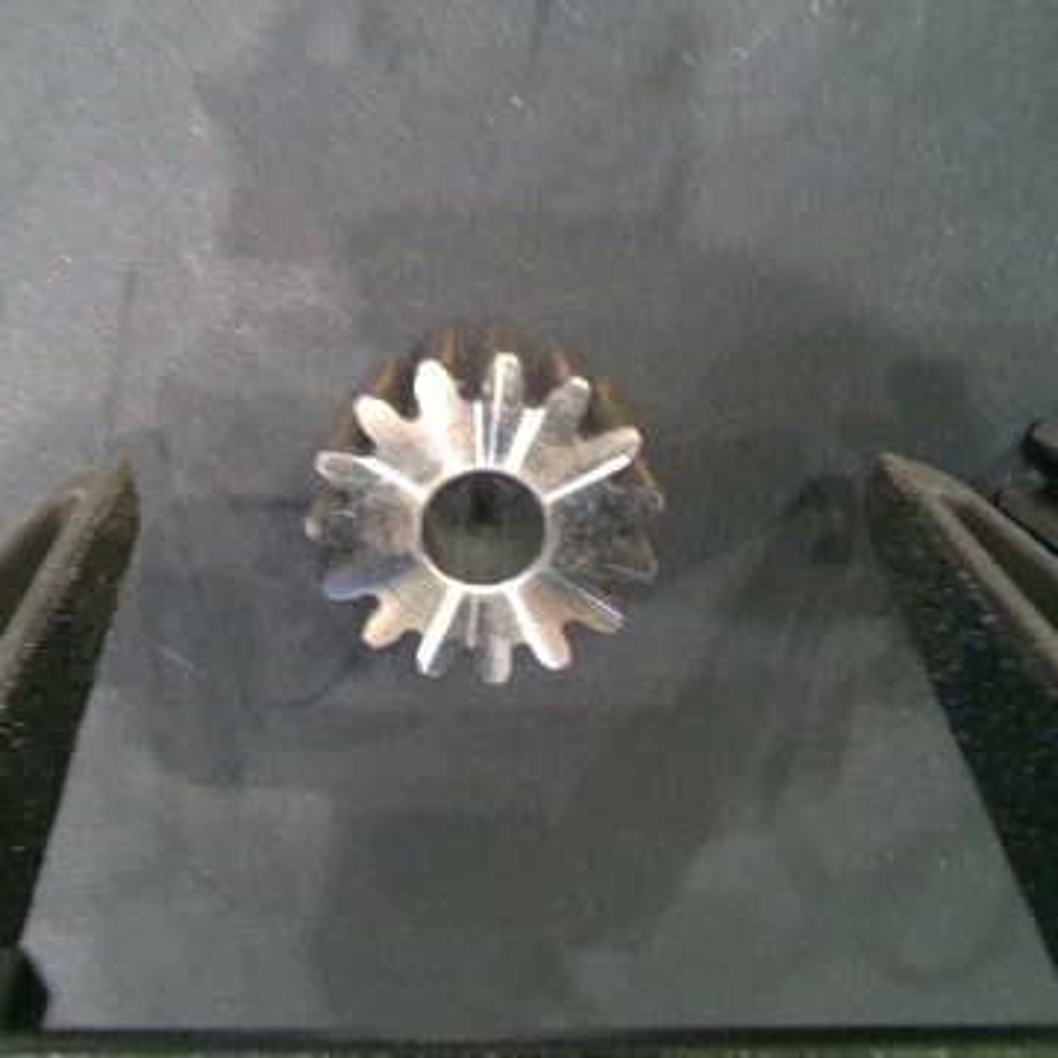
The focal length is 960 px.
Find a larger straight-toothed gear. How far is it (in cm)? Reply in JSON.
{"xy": [501, 442], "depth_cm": 10.8}
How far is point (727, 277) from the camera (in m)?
0.124
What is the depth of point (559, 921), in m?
0.164
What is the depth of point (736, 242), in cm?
12.2
